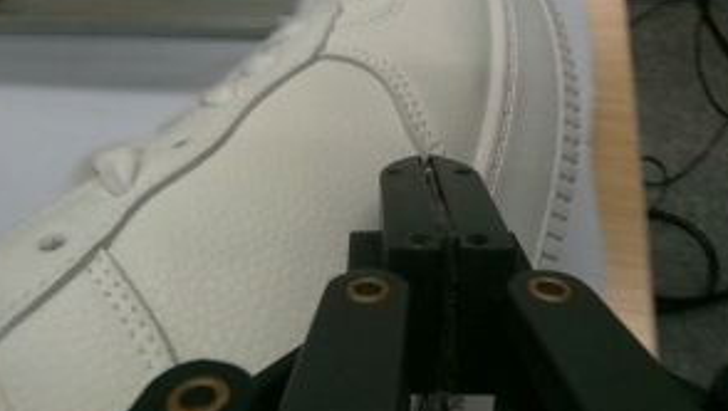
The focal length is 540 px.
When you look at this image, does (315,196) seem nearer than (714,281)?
Yes

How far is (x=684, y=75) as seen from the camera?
3.220 feet

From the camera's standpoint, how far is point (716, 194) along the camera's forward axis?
0.86 meters

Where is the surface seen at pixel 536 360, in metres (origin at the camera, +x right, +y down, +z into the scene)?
(0.020, 0.018, 0.063)

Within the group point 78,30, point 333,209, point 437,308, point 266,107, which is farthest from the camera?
point 78,30

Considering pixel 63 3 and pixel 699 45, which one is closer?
pixel 63 3

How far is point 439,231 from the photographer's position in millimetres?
85

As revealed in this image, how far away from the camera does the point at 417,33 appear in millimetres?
177

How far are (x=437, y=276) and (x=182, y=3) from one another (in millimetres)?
295

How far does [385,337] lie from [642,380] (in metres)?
0.03

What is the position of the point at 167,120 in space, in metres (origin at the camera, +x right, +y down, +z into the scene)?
(-0.100, -0.044, 0.273)

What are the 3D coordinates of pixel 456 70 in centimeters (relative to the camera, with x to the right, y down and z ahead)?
(3.0, -4.3, 16.8)

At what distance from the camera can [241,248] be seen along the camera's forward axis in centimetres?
15.6

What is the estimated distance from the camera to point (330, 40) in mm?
188

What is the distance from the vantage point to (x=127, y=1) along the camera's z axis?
0.33m

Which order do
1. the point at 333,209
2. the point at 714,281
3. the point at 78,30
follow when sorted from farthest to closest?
the point at 714,281 > the point at 78,30 > the point at 333,209

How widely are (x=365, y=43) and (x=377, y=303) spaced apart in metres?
0.13

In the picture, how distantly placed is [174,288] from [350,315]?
101 mm

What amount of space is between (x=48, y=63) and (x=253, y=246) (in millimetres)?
247

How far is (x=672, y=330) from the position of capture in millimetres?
781

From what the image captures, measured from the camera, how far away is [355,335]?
0.210ft

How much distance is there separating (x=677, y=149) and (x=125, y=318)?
3.227 feet

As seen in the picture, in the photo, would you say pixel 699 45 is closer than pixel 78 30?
No
